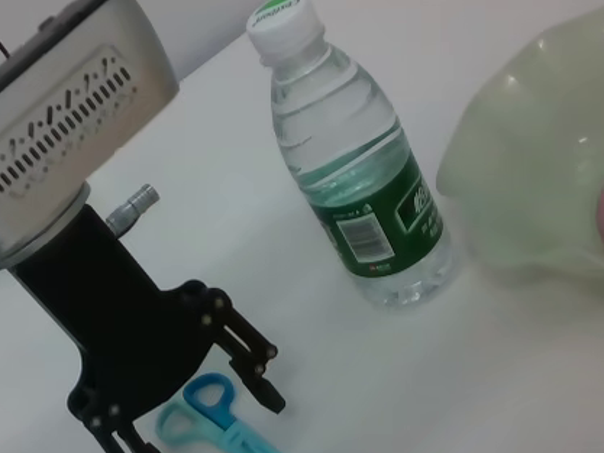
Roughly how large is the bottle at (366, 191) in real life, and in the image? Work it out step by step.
Physical size ≈ 17.8 cm
Edges: (271, 0), (421, 299)
Size in the image = √((421 − 271)² + (299 − 0)²) = 335 px
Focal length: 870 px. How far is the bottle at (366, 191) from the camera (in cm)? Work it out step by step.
Distance = focal length × physical size / size in the image = 870 × 17.8 / 335 = 46.2 cm
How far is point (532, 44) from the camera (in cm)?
49.5
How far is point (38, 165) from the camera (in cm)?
31.0
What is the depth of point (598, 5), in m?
0.595
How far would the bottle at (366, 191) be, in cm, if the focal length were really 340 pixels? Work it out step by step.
Distance = focal length × physical size / size in the image = 340 × 17.8 / 335 = 18.1 cm
